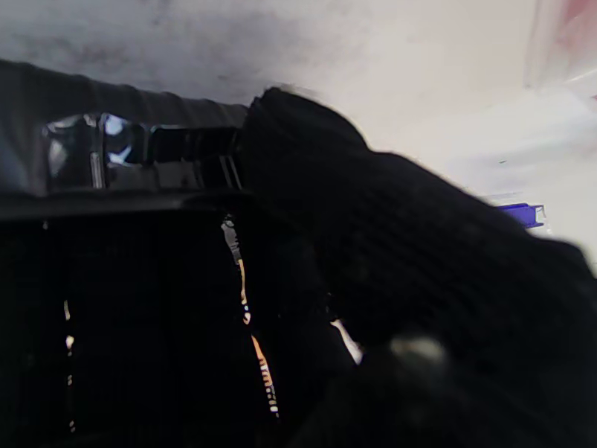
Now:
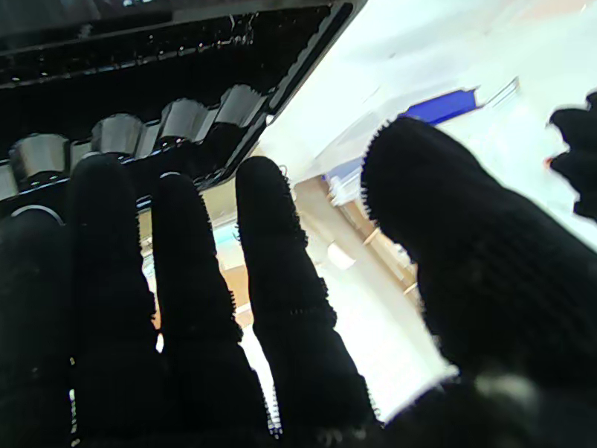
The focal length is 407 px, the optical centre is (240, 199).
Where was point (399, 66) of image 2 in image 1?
[501, 173]
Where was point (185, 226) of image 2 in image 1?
moved
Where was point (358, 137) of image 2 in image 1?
hidden
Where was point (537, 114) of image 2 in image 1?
hidden
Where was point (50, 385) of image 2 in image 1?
on the gripper
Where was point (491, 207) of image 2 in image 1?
on the gripper
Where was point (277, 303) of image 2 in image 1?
on the gripper
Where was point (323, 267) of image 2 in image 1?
hidden
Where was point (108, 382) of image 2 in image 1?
on the gripper
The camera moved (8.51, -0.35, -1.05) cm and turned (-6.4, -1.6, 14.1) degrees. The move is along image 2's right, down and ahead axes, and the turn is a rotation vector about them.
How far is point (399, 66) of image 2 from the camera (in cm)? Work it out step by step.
In image 1: (501, 173)
Lens distortion: small
With the camera's turn undone = (501, 173) rotated by (6.4, 1.6, -14.1) degrees = (503, 59)
Shift in x = 503 - 399 = 104 px
Pixels from centre = 503 - 240 = 263 px
Depth = (focal length × move right - pixels from centre × move ahead) / shift = (407 × 8.51 - 263 × (-1.05)) / 104 = (3463.57 - (-276.15)) / 104 = 3739.72 / 104 = 36.0 cm
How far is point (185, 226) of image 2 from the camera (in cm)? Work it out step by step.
In image 1: it moved, so can't triangulate
Depth by eye ≈ 11.3 cm
